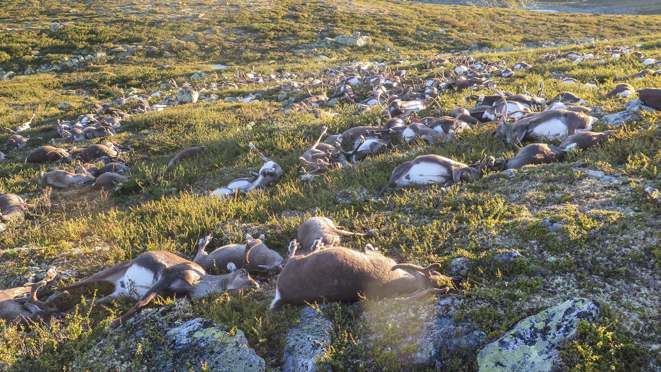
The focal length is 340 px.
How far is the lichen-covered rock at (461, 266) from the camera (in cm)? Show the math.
Endpoints: (450, 264), (470, 264)
Real size ~ 22.4 cm
Apparent size = 470 - 450 = 20 px
Distance from the camera = focal length * real size / apparent size = 340 * 22.4 / 20 = 380.8 cm
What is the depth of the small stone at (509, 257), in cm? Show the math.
Endpoints: (494, 259), (521, 253)
Real size ~ 30.3 cm
Apparent size = sqrt((521 - 494)**2 + (259 - 253)**2) = 28 px
Distance from the camera = focal length * real size / apparent size = 340 * 30.3 / 28 = 367.9 cm
